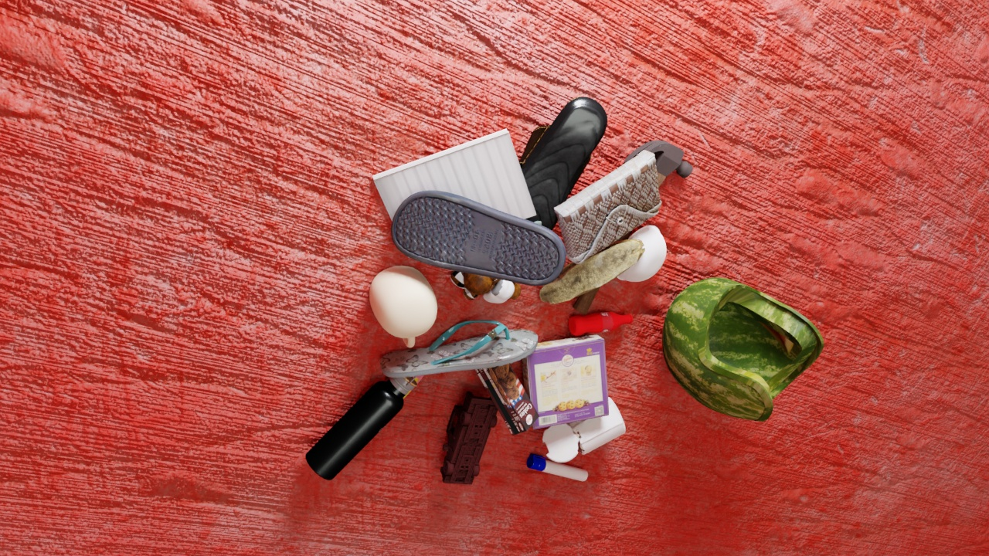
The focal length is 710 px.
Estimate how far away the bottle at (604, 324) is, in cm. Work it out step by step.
Edges: (568, 326), (632, 319)
Physical size ≈ 11.5 cm
Size in pixels = √((632 − 568)² + (326 − 319)²) = 64 px
Depth = focal length × physical size ÷ size in pixels = 710 × 11.5 ÷ 64 = 127.6 cm
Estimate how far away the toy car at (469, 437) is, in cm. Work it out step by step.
Edges: (480, 397), (452, 482)
Physical size ≈ 15.9 cm
Size in pixels = √((480 − 452)² + (482 − 397)²) = 89 px
Depth = focal length × physical size ÷ size in pixels = 710 × 15.9 ÷ 89 = 126.8 cm
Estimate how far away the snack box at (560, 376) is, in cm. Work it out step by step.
Edges: (523, 379), (606, 365)
Physical size ≈ 14.9 cm
Size in pixels = √((606 − 523)² + (379 − 365)²) = 84 px
Depth = focal length × physical size ÷ size in pixels = 710 × 14.9 ÷ 84 = 125.9 cm
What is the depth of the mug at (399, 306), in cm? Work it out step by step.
Edges: (375, 275), (430, 327)
Physical size ≈ 11.7 cm
Size in pixels = √((430 − 375)² + (327 − 275)²) = 76 px
Depth = focal length × physical size ÷ size in pixels = 710 × 11.7 ÷ 76 = 109.3 cm
